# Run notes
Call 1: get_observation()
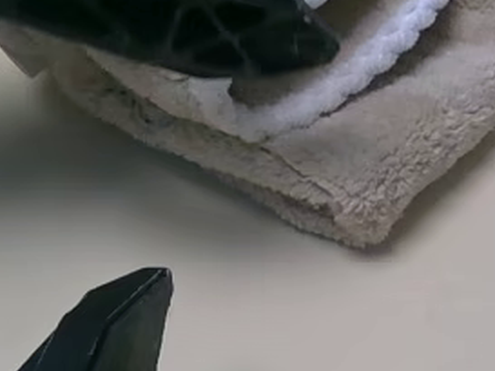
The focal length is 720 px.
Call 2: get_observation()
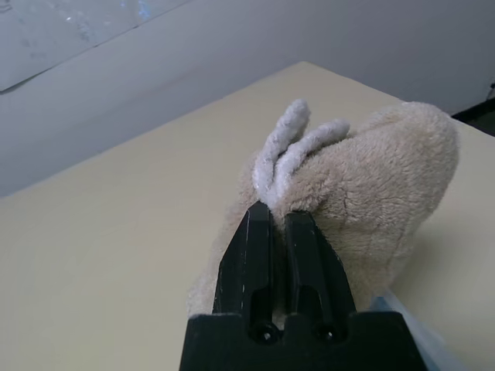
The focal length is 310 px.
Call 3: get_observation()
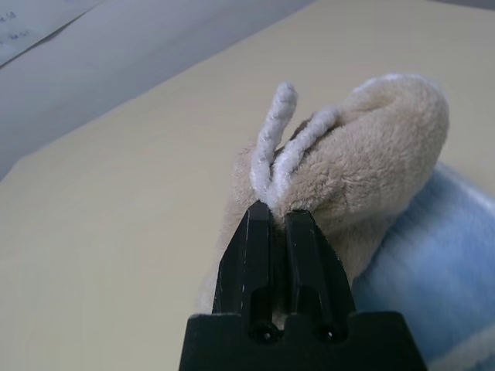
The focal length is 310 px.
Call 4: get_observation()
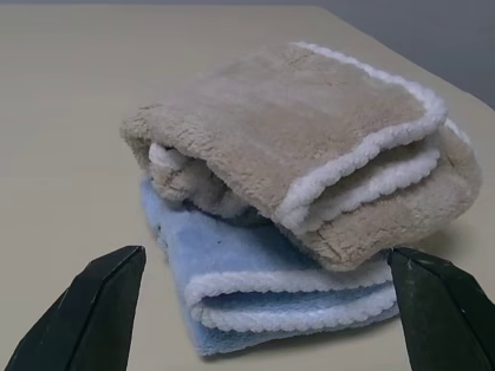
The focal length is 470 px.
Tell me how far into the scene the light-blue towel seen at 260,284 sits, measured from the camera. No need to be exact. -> The range from the camera to the light-blue towel seen at 260,284 is 195 millimetres.
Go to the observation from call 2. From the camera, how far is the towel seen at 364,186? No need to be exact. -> The scene depth at the towel seen at 364,186 is 125 millimetres.
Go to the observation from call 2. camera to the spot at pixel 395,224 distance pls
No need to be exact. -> The distance between the lens and the spot at pixel 395,224 is 133 millimetres.
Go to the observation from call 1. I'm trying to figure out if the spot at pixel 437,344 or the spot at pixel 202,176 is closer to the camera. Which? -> Of the spot at pixel 437,344 and the spot at pixel 202,176, nearest the camera position is the spot at pixel 437,344.
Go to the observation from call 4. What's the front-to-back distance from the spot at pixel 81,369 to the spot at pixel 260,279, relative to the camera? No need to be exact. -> The depth gap between the spot at pixel 81,369 and the farther spot at pixel 260,279 is 119 millimetres.
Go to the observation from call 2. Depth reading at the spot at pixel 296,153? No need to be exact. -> The spot at pixel 296,153 sits 129 millimetres from the camera.
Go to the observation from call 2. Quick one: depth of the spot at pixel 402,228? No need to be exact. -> The estimated depth of the spot at pixel 402,228 from the camera is 136 millimetres.
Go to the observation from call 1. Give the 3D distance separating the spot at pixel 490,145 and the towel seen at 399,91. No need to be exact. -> The spot at pixel 490,145 and the towel seen at 399,91 sit about 39 millimetres from each other.
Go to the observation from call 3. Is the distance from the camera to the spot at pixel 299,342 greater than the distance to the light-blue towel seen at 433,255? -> No
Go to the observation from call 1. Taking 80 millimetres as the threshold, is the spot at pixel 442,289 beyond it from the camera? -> Yes
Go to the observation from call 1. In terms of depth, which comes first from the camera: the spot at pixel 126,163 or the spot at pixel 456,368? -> Between the spot at pixel 126,163 and the spot at pixel 456,368, the lens is nearest to the spot at pixel 456,368.
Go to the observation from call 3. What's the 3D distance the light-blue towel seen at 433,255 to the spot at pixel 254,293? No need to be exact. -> Measured in 3D, the distance from the light-blue towel seen at 433,255 to the spot at pixel 254,293 is 149 millimetres.
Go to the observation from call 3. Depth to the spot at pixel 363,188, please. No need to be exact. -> The depth of the spot at pixel 363,188 is 122 millimetres.
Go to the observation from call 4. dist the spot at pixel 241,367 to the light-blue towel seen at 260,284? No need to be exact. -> distance from the spot at pixel 241,367 to the light-blue towel seen at 260,284 is roughly 36 millimetres
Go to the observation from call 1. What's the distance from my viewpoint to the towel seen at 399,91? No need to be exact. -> From where the picture was taken, the towel seen at 399,91 is about 189 millimetres away.
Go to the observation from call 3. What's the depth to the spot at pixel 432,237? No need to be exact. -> Along the camera's viewing axis, the spot at pixel 432,237 is 186 millimetres out.
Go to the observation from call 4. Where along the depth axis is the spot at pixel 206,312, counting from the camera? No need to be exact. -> Relative to the camera, the spot at pixel 206,312 sits at a depth of 189 millimetres.
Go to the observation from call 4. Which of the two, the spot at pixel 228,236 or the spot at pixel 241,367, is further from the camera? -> Depth comparison of the spot at pixel 228,236 and the spot at pixel 241,367: the farther is the spot at pixel 228,236.
